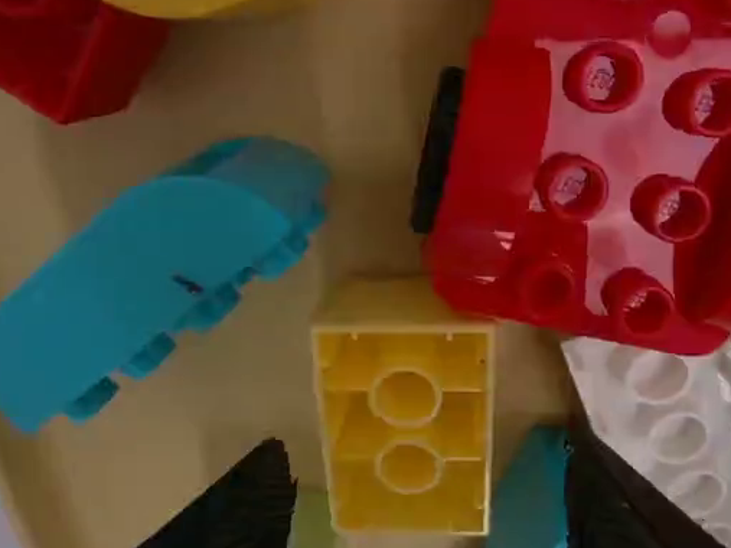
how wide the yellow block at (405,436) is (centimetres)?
3.2 centimetres
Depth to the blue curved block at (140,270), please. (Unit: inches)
3.4 inches
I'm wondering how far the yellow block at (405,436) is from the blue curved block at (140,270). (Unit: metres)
0.055 metres
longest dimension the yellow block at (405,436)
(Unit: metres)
0.050 metres
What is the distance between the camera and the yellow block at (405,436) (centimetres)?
10.6 centimetres
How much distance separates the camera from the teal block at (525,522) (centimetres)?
11.6 centimetres
